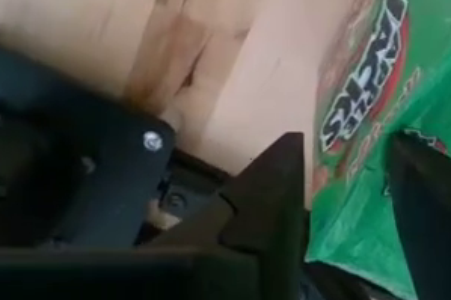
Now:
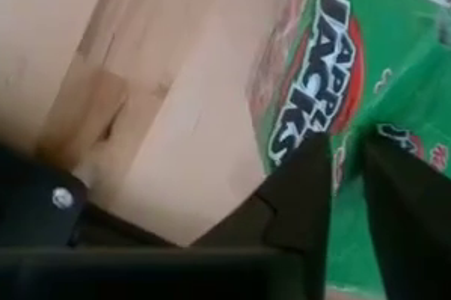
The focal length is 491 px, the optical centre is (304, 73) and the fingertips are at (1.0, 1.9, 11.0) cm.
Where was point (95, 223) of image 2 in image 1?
[184, 167]
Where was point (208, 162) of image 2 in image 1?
[288, 104]
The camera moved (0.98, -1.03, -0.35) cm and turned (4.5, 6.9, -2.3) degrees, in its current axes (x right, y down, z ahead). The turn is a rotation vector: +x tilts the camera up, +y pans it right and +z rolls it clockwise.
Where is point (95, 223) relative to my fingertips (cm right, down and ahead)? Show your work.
In image 1: (184, 167)
Lens distortion: small, but there's too little parallax to triangulate reliably
Estimated depth ≈ 24.0 cm
Right of the camera = (x - centre x) × depth / focal length = (95 - 304) × 24.0 / 491 = -10.2 cm
Down from the camera = (y - centre y) × depth / focal length = (223 - 73) × 24.0 / 491 = 7.3 cm
From the fingertips = (right, down, depth) - fingertips = (-10.2, 7.3, 24.0) - (1.0, 1.9, 11.0) = (-11.2, 5.4, 13.0) cm
Would the fingertips close on that exact spot? no
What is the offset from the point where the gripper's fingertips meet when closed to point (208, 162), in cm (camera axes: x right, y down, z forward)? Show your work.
In image 1: (288, 104)
Lens distortion: small
Without the rotation = (288, 104) rotated by (-4.5, -6.9, 2.3) degrees = (226, 142)
Disparity in y = 142 - 162 = -20 px
Pixels from centre = 142 - 73 = 69 px
Depth = (focal length × move down - pixels from centre × move ahead) / disparity = (491 × (-1.03) - 69 × (-0.35)) / (-20) = (-505.73 - (-24.15)) / (-20) = -481.58 / (-20) = 24.1 cm
Right of the camera = (x - centre x) × depth / focal length = (208 - 304) × 24.1 / 491 = -4.7 cm
Down from the camera = (y - centre y) × depth / focal length = (162 - 73) × 24.1 / 491 = 4.4 cm
From the fingertips = (right, down, depth) - fingertips = (-4.7, 4.4, 24.1) - (1.0, 1.9, 11.0) = (-5.7, 2.5, 13.1) cm
Would the fingertips close on that exact spot? no
